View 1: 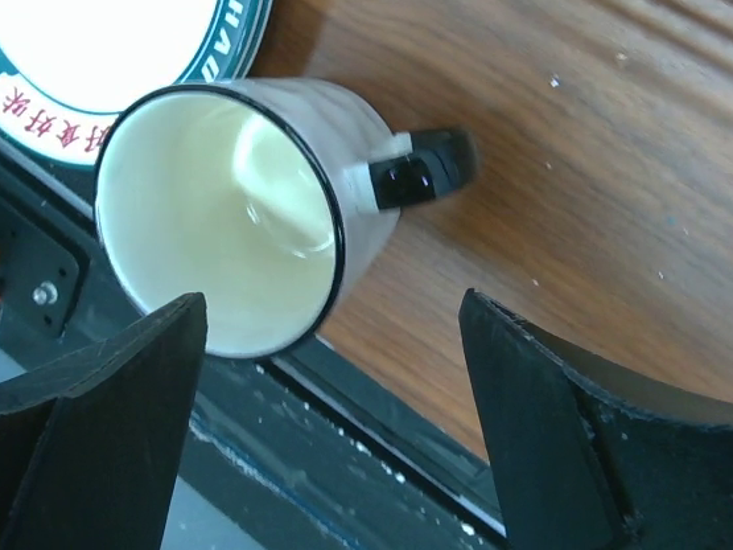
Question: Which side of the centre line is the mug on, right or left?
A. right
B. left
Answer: B. left

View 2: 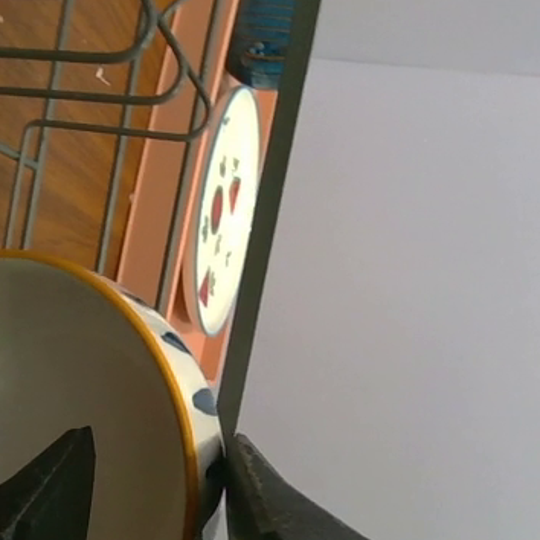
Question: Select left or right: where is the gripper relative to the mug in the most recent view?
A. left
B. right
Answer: B. right

